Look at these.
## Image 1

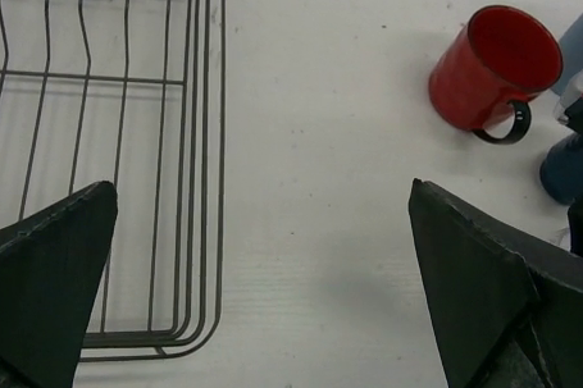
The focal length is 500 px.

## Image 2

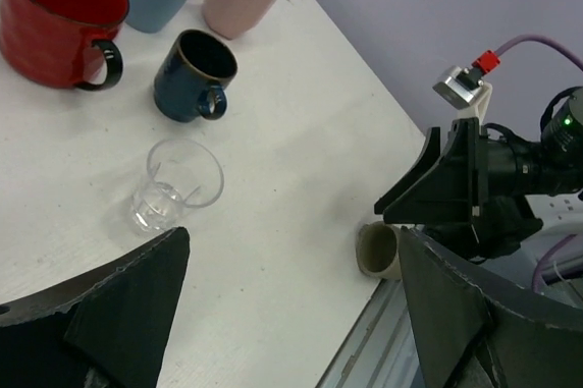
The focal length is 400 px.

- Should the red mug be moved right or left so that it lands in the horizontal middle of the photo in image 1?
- left
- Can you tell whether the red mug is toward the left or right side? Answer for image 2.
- left
